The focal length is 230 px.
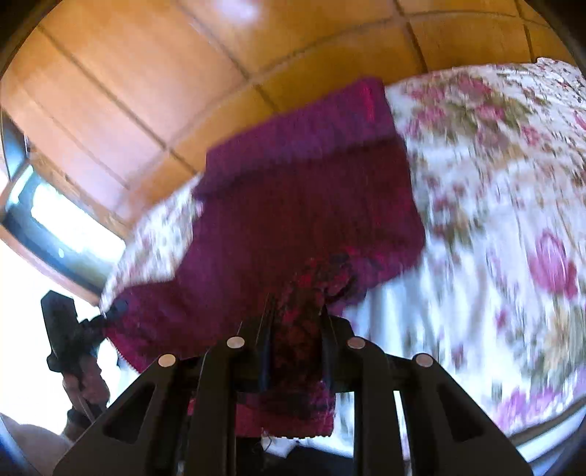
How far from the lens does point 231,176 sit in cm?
38.5

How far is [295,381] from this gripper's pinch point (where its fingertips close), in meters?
0.05

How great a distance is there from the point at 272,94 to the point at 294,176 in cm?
34.4

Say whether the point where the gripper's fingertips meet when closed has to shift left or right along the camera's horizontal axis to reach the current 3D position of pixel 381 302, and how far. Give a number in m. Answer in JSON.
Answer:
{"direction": "right", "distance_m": 0.072}

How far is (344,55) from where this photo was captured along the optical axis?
0.36m

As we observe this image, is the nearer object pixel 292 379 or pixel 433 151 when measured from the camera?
pixel 292 379

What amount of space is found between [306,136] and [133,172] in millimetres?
850

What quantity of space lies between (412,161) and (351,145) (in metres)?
0.08

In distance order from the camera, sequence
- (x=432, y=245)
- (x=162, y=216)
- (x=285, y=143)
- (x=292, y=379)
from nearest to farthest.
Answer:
(x=292, y=379) → (x=432, y=245) → (x=285, y=143) → (x=162, y=216)

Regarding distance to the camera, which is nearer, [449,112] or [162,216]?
[449,112]

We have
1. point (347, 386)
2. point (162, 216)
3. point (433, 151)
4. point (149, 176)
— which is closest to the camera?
point (347, 386)

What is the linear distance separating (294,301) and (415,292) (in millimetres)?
108

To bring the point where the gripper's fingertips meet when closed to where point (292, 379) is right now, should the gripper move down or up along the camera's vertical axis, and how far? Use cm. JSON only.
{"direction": "down", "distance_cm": 2.7}

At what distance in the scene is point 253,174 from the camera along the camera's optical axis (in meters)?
0.36

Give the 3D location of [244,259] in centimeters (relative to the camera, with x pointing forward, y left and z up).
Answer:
(26.8, 5.7, -1.9)

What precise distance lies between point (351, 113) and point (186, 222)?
405 mm

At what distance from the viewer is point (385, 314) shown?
16.2 cm

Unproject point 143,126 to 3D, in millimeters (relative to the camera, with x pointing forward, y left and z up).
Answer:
(570, 510, 401)

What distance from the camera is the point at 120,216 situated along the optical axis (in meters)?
1.06

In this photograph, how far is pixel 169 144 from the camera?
2.099ft

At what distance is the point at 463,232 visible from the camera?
0.509 ft

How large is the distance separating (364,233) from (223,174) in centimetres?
30.0

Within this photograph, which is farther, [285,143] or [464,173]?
[285,143]

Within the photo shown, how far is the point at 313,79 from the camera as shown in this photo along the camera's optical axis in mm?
430

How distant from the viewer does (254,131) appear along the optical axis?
35.2 cm

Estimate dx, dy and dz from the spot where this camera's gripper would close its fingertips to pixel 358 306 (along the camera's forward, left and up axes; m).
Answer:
(0.050, -0.055, -0.017)

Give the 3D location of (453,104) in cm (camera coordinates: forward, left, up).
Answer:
(23.5, -25.6, 22.1)
